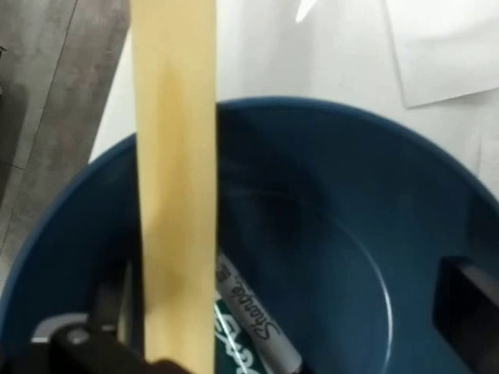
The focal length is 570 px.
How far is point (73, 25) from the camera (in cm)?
103.8
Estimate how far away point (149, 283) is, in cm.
16.1
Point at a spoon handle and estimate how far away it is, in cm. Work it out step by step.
Pixel: (177, 154)
Edge pixels: (136, 154), (216, 151)
Span in the image = √((216 − 136)² + (154 − 151)²) = 80 px
Real span ≈ 2.2 cm
Distance = focal length × real span ÷ span in the image = 570 × 2.2 ÷ 80 = 15.7 cm
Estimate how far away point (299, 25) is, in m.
0.231
